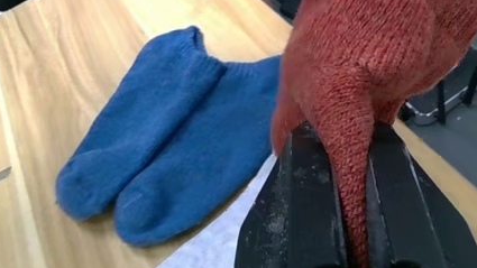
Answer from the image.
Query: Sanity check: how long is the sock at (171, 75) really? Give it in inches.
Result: 7 inches
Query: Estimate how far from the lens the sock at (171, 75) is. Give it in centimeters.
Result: 36 centimeters
